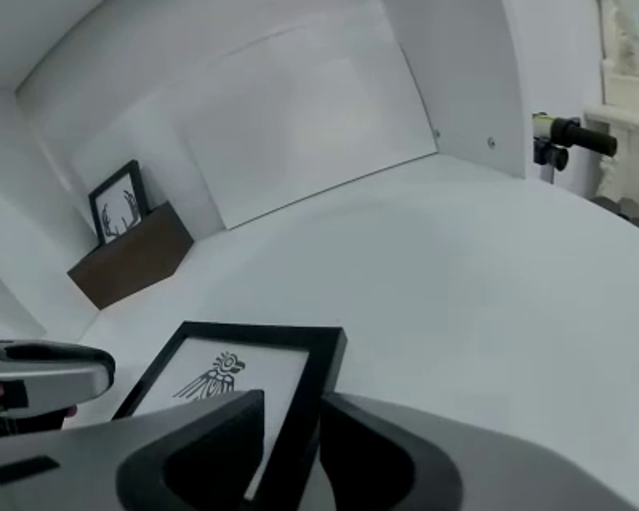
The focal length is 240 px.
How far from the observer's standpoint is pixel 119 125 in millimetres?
340

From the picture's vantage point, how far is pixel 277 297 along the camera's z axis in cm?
21.5

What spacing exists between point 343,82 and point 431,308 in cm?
38.4

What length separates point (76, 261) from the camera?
0.33 metres

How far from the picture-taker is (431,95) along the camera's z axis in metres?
0.35

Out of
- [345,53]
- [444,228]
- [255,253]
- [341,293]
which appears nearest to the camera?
[341,293]

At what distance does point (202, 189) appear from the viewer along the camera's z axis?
1.364ft

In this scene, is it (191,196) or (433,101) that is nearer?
(433,101)

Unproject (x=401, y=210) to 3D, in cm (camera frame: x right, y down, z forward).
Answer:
(9.3, -5.2, 27.4)

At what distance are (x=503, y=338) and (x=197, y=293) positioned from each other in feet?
0.97

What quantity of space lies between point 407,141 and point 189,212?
415mm

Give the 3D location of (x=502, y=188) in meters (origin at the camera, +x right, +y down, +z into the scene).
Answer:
(0.210, -0.080, 0.246)

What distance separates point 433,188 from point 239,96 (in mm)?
333

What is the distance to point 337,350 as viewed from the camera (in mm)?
139

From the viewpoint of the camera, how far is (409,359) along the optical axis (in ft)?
0.42

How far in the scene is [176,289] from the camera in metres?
0.30

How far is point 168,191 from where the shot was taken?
410 millimetres

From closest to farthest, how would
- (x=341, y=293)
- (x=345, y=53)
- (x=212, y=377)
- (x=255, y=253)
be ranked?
(x=212, y=377), (x=341, y=293), (x=255, y=253), (x=345, y=53)

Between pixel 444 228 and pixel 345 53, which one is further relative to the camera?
pixel 345 53

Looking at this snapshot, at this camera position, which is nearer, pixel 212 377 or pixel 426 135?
pixel 212 377

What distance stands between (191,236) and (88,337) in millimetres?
262

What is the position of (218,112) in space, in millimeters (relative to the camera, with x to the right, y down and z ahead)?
(-165, -245, 363)

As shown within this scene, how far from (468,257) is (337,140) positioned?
299 mm
